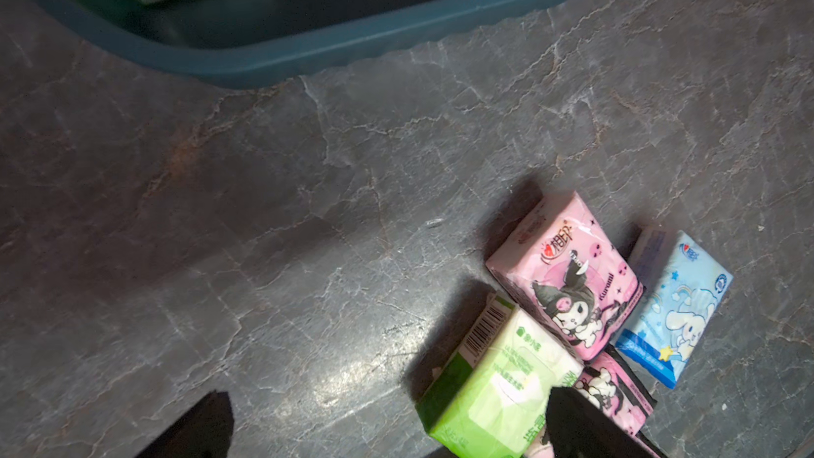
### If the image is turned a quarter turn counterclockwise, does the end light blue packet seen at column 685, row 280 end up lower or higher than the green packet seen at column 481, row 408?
higher

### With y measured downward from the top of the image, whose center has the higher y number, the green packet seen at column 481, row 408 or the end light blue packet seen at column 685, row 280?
the green packet

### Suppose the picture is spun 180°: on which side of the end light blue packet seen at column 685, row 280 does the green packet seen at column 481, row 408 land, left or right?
right

